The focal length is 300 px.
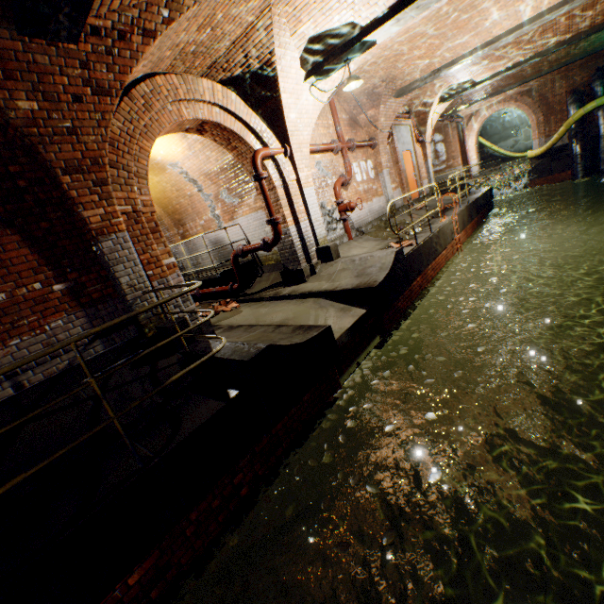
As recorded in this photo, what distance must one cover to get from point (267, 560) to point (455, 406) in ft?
21.7

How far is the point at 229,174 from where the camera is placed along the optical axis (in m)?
8.82

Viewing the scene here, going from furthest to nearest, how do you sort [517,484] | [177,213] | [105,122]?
[177,213] > [517,484] > [105,122]

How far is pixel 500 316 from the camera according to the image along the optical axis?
12.5 m

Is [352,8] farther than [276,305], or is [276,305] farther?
[276,305]

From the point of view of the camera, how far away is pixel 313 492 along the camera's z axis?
4.48 m

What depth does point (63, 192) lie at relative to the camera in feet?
13.6

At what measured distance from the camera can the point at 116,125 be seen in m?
4.68

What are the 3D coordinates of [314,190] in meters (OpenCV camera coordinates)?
(0.36, -3.14, 8.48)

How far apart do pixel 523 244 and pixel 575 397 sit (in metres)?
14.8

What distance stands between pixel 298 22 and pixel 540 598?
10.3m

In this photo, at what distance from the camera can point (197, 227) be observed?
1122 cm

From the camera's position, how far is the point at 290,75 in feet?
20.4

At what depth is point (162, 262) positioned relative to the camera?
16.9ft

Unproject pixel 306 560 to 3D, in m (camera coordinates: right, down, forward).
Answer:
(0.06, 3.67, 4.29)

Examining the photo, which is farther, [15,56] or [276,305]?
[276,305]

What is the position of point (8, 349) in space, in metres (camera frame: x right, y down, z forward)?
(-3.66, 0.59, 3.77)

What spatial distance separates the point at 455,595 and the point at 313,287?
6.19 metres

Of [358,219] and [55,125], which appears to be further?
[358,219]

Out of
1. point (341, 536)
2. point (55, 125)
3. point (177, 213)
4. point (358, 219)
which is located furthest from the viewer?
point (177, 213)

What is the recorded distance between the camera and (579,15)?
371 inches

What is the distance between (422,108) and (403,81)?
15.9ft

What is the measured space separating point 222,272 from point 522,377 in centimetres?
980
